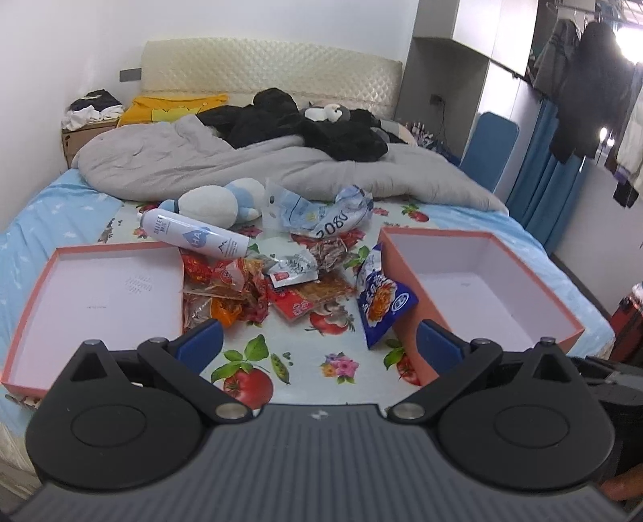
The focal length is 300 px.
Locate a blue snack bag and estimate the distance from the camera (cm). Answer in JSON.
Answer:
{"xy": [380, 299], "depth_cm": 47.5}

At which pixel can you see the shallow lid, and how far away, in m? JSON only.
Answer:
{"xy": [101, 297], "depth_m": 0.430}

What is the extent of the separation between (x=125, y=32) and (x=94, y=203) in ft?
5.395

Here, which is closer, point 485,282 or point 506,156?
point 485,282

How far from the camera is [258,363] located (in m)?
0.407

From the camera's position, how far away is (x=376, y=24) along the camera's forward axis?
5.471 feet

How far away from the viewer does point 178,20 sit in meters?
1.380

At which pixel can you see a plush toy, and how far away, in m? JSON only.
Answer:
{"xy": [217, 205], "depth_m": 0.582}

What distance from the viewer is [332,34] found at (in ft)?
5.502

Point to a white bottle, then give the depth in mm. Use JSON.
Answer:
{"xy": [193, 237], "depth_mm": 519}

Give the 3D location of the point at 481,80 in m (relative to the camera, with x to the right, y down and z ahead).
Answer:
(1.106, -1.177, 1.601)

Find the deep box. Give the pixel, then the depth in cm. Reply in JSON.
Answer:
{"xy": [482, 289], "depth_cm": 63.4}

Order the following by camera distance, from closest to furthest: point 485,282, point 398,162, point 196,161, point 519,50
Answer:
1. point 485,282
2. point 196,161
3. point 398,162
4. point 519,50

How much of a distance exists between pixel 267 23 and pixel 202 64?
51.3 centimetres

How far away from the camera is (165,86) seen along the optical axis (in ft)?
5.106

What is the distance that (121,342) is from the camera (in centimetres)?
37.3

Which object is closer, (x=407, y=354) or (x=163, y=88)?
(x=407, y=354)

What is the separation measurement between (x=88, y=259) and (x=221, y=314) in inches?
14.02

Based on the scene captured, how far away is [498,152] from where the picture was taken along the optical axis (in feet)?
5.308

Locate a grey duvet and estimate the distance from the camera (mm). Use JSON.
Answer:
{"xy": [201, 161], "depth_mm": 822}

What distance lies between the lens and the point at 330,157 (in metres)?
0.994

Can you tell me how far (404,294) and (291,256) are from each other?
25.3 centimetres

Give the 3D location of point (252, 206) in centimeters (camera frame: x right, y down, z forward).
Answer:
(-15.2, -10.2, 65.9)
